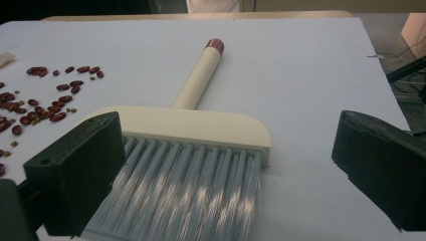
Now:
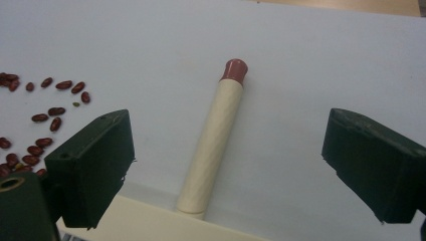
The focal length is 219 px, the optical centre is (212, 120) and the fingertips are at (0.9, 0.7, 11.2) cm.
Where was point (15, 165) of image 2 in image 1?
[41, 112]
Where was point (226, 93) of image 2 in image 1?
[207, 56]
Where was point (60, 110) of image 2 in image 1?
[79, 83]
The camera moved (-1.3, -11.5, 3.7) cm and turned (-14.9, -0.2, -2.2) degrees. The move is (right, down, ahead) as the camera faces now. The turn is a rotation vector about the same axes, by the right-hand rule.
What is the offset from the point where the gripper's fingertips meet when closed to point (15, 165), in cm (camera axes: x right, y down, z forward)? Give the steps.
Match in image 1: (41, 112)
Lens distortion: small
Corrected for the turn = (41, 112) rotated by (14.9, 0.2, 2.2) degrees = (35, 46)
Parallax in y = 46 - 165 = -119 px
Pixels from centre = 46 - 120 = -74 px
Depth = (focal length * move down - pixels from centre * move ahead) / parallax = (219 * (-11.5) - (-74) * 3.7) / (-119) = (-2518.5 - (-273.8)) / (-119) = -2244.7 / (-119) = 18.9 cm
Right of the camera: about -17.2 cm
Down from the camera: about 3.9 cm
Offset = (right, down, depth) - fingertips = (-17.2, 3.9, 18.9) - (0.9, 0.7, 11.2) = (-18.1, 3.2, 7.7) cm
Is that point where the fingertips would close? no
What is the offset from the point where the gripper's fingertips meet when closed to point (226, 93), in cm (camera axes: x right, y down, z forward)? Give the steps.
Match in image 1: (207, 56)
Lens distortion: small
Corrected for the turn = (207, 56) rotated by (14.9, 0.2, 2.2) degrees = (211, -13)
Parallax in y = -13 - 93 = -106 px
Pixels from centre = -13 - 120 = -133 px
Depth = (focal length * move down - pixels from centre * move ahead) / parallax = (219 * (-11.5) - (-133) * 3.7) / (-106) = (-2518.5 - (-492.1)) / (-106) = -2026.4 / (-106) = 19.1 cm
Right of the camera = (x - centre x) * depth / focal length = (226 - 212) * 19.1 / 219 = 1.2 cm
Down from the camera = (y - centre y) * depth / focal length = (93 - 120) * 19.1 / 219 = -2.4 cm
Offset = (right, down, depth) - fingertips = (1.2, -2.4, 19.1) - (0.9, 0.7, 11.2) = (0.3, -3.1, 7.9) cm
Is that point where the fingertips would close? no
